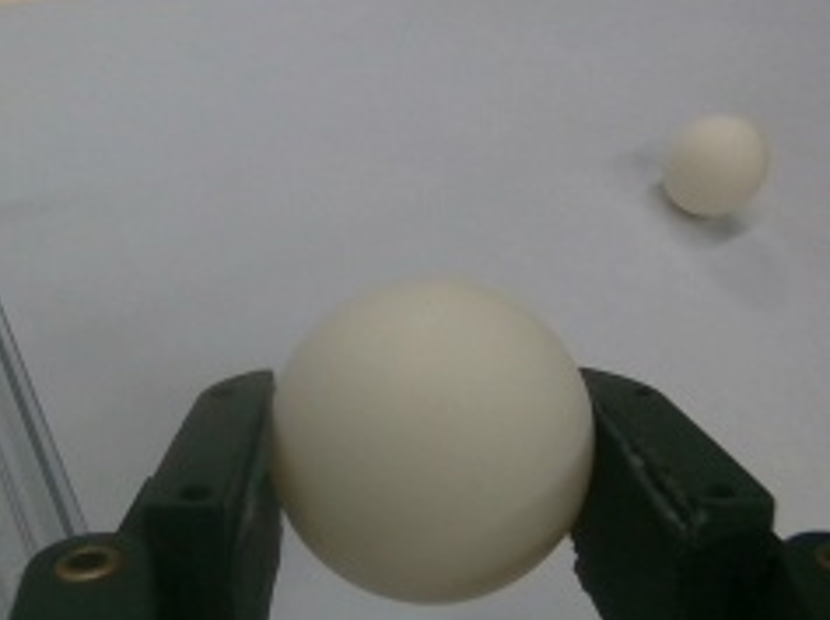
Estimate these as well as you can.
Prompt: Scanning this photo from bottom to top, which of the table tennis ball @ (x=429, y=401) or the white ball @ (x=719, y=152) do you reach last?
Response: The white ball

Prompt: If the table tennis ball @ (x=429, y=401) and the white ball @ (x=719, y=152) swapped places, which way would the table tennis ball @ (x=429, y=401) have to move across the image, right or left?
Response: Right

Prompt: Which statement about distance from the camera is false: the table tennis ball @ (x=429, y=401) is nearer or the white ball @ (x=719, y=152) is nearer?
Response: The white ball is nearer

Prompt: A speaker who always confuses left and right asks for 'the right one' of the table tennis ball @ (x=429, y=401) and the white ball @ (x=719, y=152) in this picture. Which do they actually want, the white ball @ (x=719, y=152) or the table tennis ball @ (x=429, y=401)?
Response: The table tennis ball

